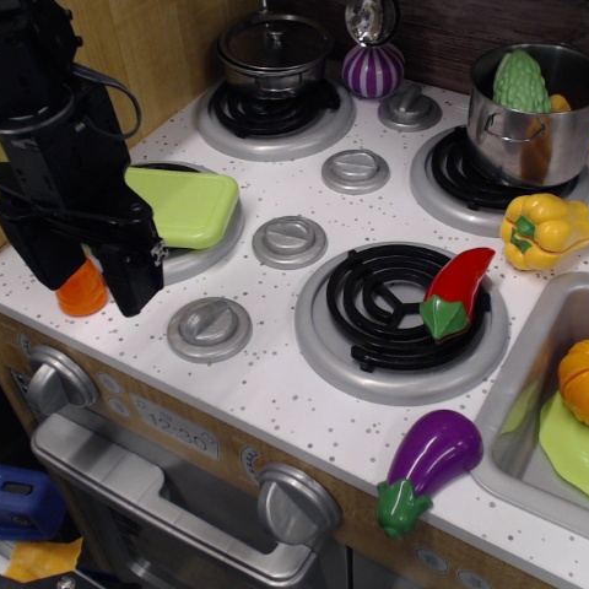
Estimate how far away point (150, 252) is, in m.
0.340
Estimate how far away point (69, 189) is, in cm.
33.4
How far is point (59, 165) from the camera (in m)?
0.324
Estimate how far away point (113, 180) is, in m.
0.349
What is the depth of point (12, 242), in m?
0.375
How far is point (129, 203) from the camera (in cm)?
33.6
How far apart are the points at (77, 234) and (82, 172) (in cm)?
3.6
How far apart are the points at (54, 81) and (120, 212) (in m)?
0.061
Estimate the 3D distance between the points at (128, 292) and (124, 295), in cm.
0.4
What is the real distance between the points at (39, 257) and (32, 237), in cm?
1.2
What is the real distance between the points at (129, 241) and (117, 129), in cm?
5.4
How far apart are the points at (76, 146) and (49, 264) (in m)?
0.085
